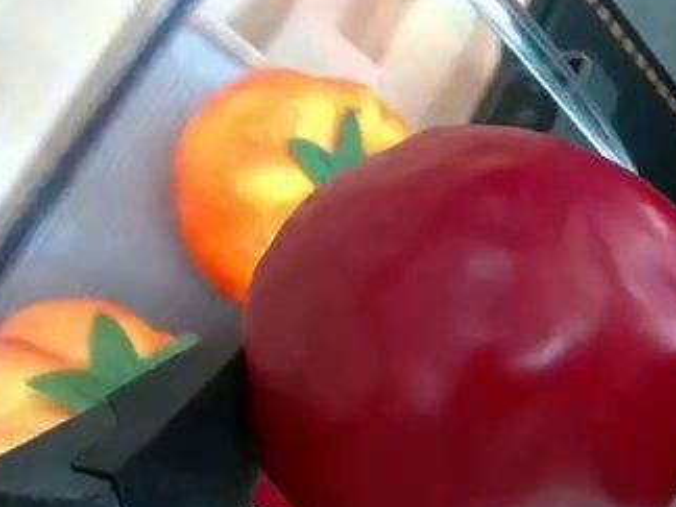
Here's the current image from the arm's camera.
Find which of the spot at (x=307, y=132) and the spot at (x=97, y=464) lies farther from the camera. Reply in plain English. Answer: Probably the spot at (x=307, y=132).
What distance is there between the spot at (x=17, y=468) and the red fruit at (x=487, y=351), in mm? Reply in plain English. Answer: Straight line: 45 millimetres.
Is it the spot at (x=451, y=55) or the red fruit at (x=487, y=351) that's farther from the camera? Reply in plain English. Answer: the spot at (x=451, y=55)
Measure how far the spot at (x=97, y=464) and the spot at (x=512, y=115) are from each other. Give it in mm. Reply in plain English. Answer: roughly 258 millimetres
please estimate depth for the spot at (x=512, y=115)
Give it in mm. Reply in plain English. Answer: The spot at (x=512, y=115) sits about 289 millimetres away.
